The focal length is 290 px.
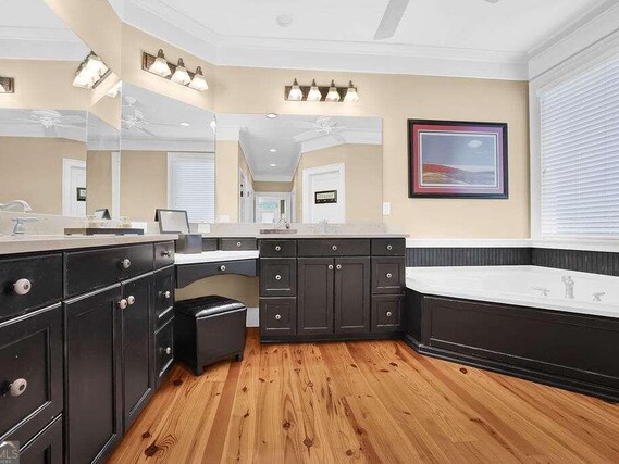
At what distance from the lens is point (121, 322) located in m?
1.19

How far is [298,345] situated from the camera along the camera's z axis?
245 cm

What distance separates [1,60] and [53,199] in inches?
24.9

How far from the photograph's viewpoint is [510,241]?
10.0 feet

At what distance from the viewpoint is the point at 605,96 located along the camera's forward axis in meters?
2.45

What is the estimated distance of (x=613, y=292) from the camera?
224 centimetres

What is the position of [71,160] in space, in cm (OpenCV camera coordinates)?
(-135, -41, 158)

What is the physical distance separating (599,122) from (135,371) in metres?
3.75

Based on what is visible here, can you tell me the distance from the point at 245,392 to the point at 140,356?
2.17 ft

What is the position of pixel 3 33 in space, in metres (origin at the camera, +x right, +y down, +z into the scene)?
(-1.35, -0.88, 1.22)

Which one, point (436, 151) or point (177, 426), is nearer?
point (177, 426)

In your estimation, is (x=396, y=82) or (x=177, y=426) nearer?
(x=177, y=426)

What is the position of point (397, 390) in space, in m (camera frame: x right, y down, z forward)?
(0.53, 0.97, 1.79)

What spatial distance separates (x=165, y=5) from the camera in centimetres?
233

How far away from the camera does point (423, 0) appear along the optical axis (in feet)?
7.64

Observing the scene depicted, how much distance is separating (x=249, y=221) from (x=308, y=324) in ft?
3.67

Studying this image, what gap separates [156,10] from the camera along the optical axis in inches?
92.1

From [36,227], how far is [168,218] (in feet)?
3.62

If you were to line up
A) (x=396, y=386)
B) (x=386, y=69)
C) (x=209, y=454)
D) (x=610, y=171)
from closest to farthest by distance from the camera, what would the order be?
(x=209, y=454) < (x=396, y=386) < (x=610, y=171) < (x=386, y=69)

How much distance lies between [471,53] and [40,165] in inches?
146

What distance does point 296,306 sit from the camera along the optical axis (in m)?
2.43

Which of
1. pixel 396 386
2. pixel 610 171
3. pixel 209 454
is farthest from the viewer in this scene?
pixel 610 171

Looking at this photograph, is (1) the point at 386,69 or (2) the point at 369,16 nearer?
(2) the point at 369,16
